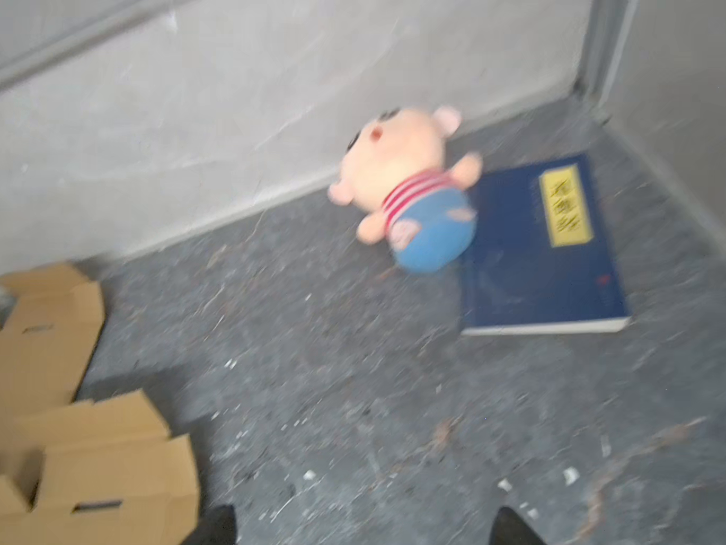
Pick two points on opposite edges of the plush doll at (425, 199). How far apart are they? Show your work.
Real size ≈ 15.2 cm
Endpoints: (370, 122), (463, 251)
Apparent size = √((463 − 370)² + (251 − 122)²) = 159 px
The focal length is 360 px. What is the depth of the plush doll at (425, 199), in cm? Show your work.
Depth = focal length × real size / apparent size = 360 × 15.2 / 159 = 34.4 cm
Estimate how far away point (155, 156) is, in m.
0.45
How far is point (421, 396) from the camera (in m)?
0.32
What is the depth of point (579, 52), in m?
0.44
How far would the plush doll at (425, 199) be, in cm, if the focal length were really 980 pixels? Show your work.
Depth = focal length × real size / apparent size = 980 × 15.2 / 159 = 93.7 cm
